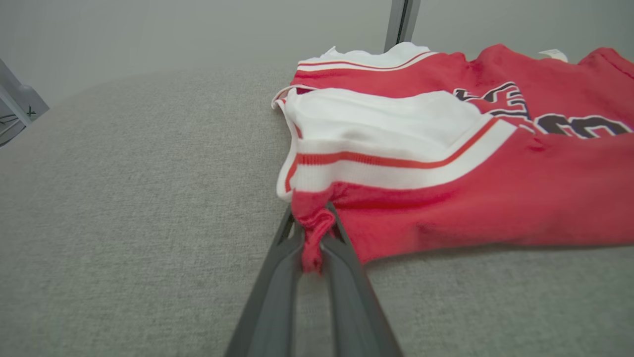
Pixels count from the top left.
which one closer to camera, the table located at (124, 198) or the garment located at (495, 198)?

The garment is nearer the lens.

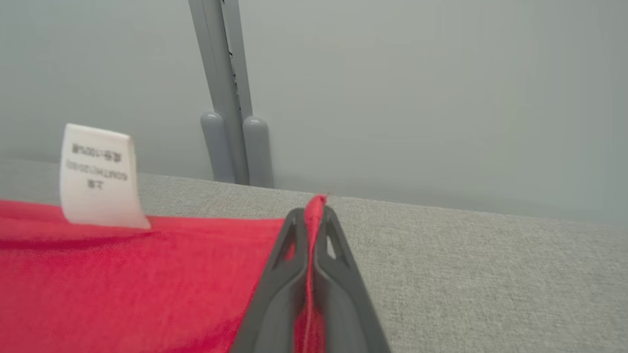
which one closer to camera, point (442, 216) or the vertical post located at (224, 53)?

Point (442, 216) is nearer the lens.

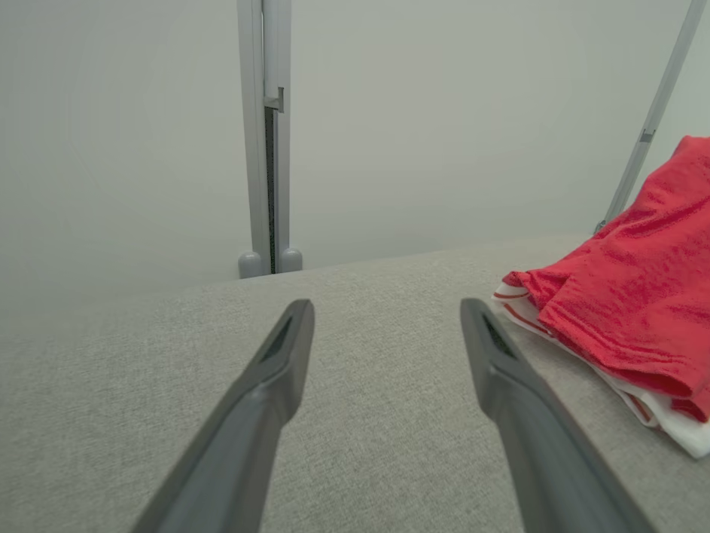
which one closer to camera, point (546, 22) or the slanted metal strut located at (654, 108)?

Point (546, 22) is nearer the lens.

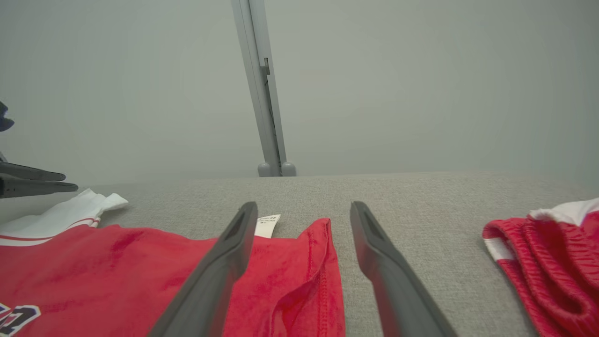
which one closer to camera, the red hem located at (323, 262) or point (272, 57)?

The red hem located at (323, 262) is nearer the lens.

